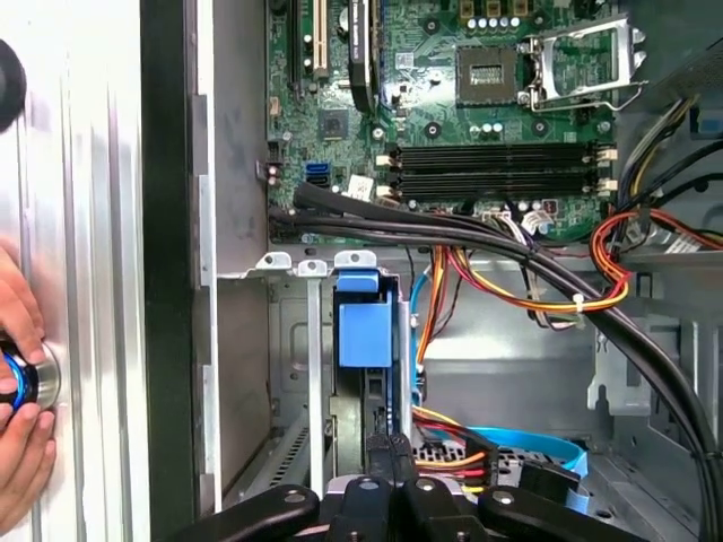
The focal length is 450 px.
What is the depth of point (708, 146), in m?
0.276
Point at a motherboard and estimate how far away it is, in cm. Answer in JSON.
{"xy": [475, 103], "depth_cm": 31.3}
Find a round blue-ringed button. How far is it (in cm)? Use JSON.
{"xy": [27, 378], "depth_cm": 34.2}
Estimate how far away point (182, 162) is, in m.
0.172
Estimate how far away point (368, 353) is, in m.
0.183
